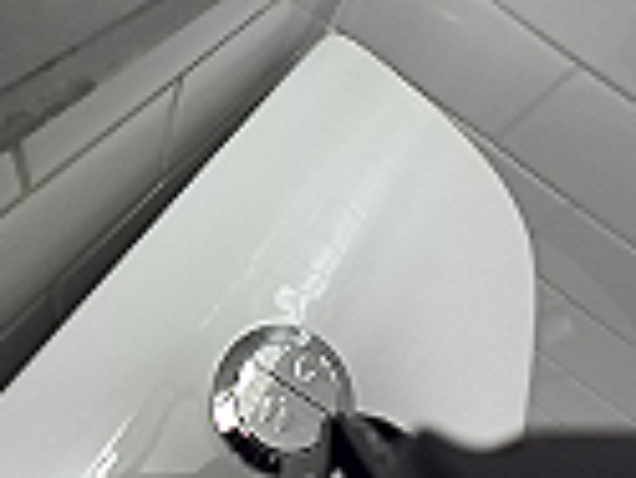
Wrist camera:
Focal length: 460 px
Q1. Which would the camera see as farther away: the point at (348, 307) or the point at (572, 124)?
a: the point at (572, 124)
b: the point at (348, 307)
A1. a

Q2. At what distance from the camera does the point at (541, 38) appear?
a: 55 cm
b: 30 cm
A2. b

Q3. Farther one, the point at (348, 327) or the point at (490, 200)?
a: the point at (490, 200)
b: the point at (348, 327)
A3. a

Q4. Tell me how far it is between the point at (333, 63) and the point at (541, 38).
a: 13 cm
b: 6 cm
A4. a

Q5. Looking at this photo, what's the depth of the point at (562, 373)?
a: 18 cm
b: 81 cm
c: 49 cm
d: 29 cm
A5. c

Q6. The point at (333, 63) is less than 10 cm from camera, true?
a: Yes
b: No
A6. b

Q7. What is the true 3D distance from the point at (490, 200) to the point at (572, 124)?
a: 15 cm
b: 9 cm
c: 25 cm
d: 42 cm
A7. b

